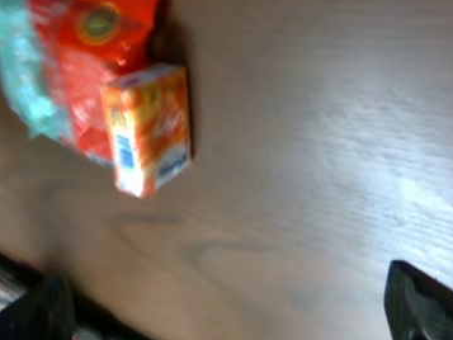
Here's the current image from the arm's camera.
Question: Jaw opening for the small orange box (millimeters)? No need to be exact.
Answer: Just about 52 millimetres.

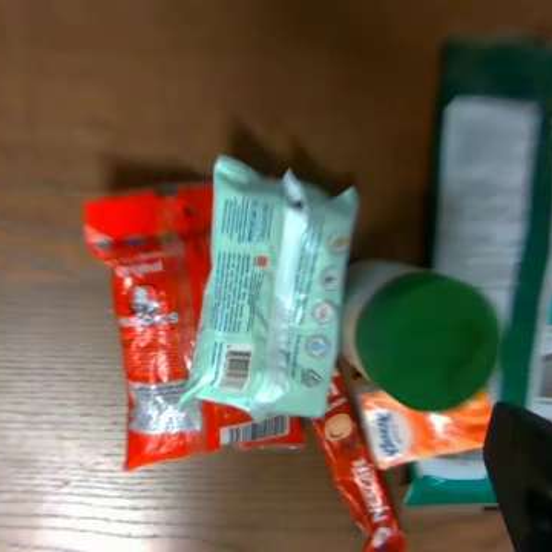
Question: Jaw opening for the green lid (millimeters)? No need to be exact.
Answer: Just about 67 millimetres.

